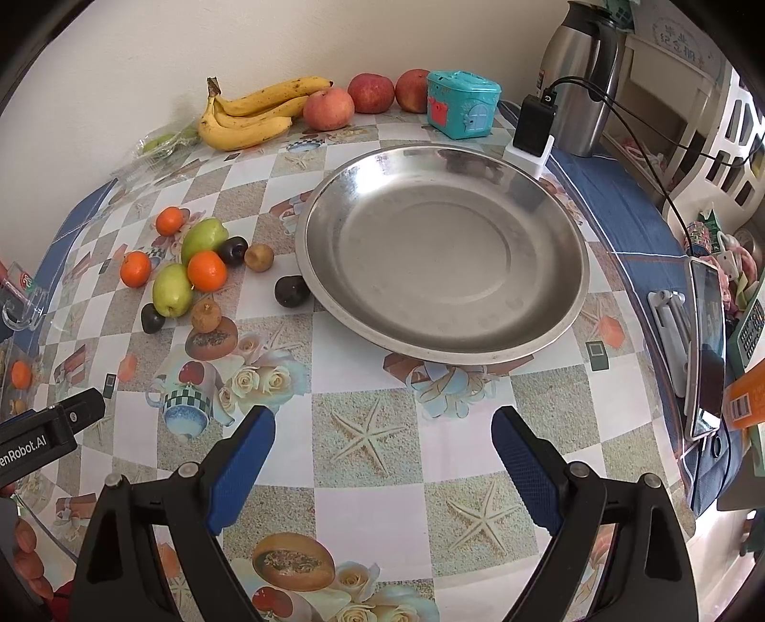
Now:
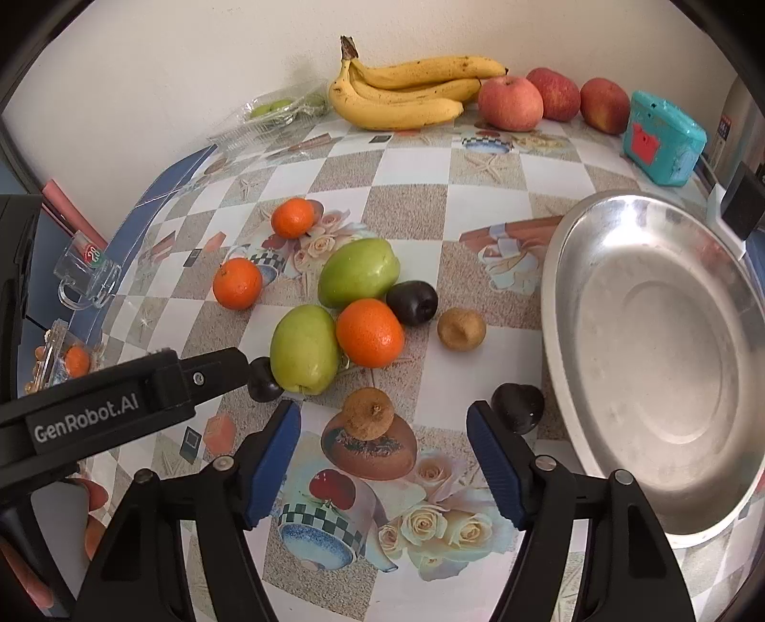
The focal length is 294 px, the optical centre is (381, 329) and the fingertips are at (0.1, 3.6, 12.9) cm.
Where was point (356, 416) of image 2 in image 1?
[196, 313]
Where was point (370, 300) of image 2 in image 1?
[205, 251]
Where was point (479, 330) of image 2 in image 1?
[264, 252]
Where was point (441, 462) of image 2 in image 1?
[252, 338]
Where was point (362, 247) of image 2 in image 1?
[202, 223]
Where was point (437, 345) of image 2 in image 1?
[248, 272]
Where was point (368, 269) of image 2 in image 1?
[205, 235]
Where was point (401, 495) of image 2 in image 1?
[230, 365]
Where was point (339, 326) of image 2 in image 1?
[188, 269]
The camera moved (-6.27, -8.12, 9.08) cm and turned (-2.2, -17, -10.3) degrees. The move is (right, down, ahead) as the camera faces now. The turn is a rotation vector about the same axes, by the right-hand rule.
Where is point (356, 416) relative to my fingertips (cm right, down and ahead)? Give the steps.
In image 1: (196, 313)
Lens distortion: too large to triangulate
Depth: about 13.4 cm
Right of the camera = (x - centre x) * depth / focal length = (356 - 381) * 13.4 / 294 = -1.1 cm
Down from the camera = (y - centre y) * depth / focal length = (416 - 329) * 13.4 / 294 = 4.0 cm
Offset = (right, down, depth) - fingertips = (-1.1, 4.0, 13.4) - (0.1, 3.6, 12.9) = (-1.2, 0.4, 0.5) cm
Between the fingers? yes
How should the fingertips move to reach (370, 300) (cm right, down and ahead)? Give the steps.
In image 1: (205, 251)
Lens distortion: too large to triangulate
Depth: about 15.2 cm
Right of the camera = (x - centre x) * depth / focal length = (370 - 381) * 15.2 / 294 = -0.6 cm
Down from the camera = (y - centre y) * depth / focal length = (300 - 329) * 15.2 / 294 = -1.5 cm
Offset = (right, down, depth) - fingertips = (-0.6, -1.5, 15.2) - (0.1, 3.6, 12.9) = (-0.7, -5.1, 2.3) cm
Between the fingers? no
